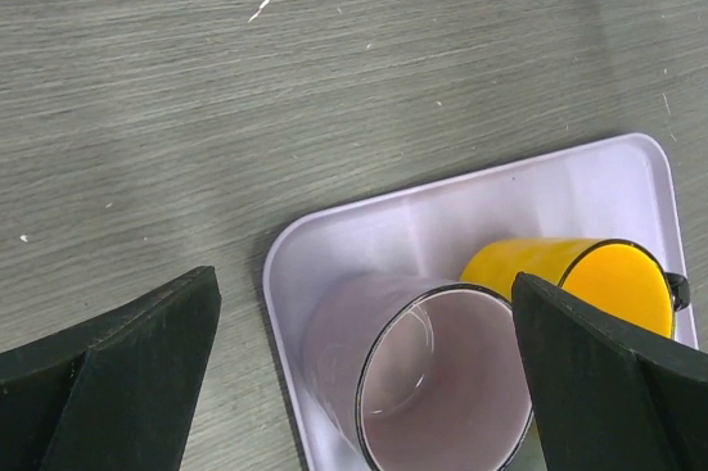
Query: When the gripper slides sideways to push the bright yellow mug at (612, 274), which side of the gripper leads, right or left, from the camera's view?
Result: right
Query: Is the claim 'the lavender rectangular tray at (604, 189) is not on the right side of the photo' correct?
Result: no
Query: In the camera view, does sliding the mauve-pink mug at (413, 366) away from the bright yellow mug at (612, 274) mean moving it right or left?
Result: left
